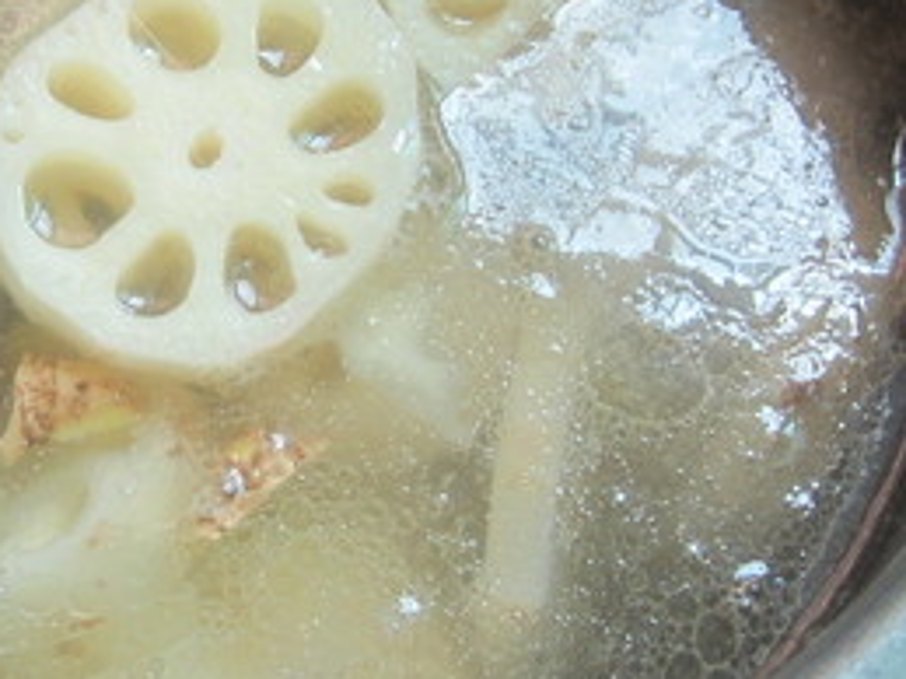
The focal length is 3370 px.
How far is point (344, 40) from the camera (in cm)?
45.7
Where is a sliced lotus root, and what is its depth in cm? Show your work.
Position in the image: (201, 159)
Endpoints: (12, 281), (400, 36)
Span in the image = sqrt((400 - 12)**2 + (281 - 36)**2) = 459 px
Physical span ~ 6.1 cm
Depth = focal length * physical span / span in the image = 3370 * 6.1 / 459 = 44.8 cm
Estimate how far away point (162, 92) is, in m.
0.45
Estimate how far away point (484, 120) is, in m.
0.46
